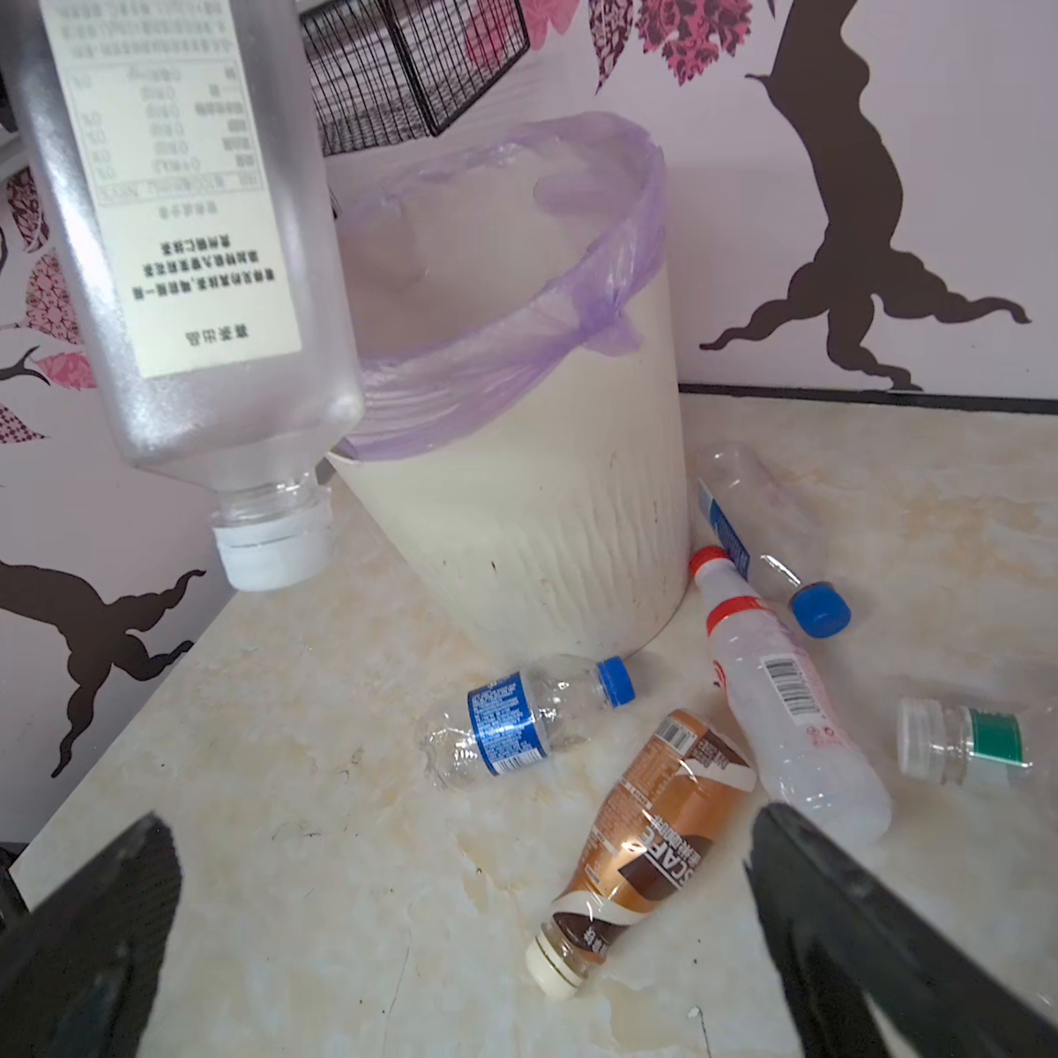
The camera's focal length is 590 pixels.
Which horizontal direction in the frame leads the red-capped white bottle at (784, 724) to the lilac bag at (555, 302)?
Left
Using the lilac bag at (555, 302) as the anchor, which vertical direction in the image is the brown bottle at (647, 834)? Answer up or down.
Down
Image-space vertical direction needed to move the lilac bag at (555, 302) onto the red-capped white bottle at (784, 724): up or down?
Down
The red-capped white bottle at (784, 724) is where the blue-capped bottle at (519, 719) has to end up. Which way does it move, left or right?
Right
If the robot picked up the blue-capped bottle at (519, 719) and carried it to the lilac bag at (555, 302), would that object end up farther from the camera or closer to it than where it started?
Closer
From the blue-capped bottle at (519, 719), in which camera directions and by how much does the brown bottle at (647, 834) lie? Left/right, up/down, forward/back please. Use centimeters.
Right: 6.4 centimeters, down: 3.4 centimeters and back: 7.6 centimeters
